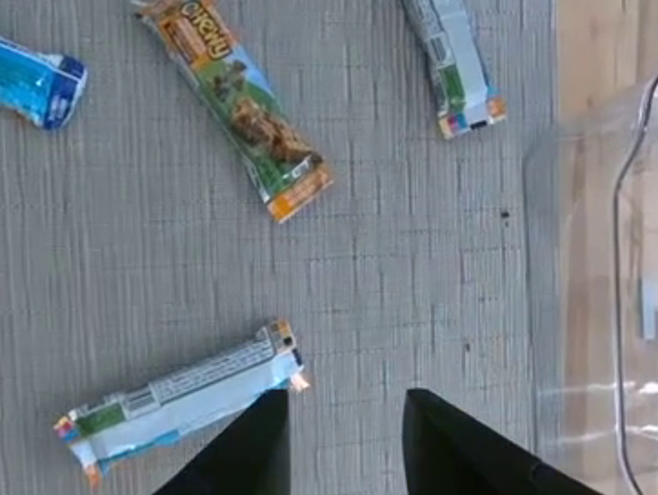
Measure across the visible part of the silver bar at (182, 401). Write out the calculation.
Actual size: about 13.1 cm
Edges: (72, 452), (297, 349)
Size in pixels = sqrt((297 - 72)^2 + (452 - 349)^2) = 247 px
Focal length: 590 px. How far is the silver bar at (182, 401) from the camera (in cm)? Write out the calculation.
Depth = focal length * actual size / size in pixels = 590 * 13.1 / 247 = 31.3 cm
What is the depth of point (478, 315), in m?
0.368
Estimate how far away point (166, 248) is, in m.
0.325
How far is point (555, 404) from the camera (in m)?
0.383
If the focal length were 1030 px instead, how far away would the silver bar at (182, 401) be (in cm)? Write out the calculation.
Depth = focal length * actual size / size in pixels = 1030 * 13.1 / 247 = 54.6 cm
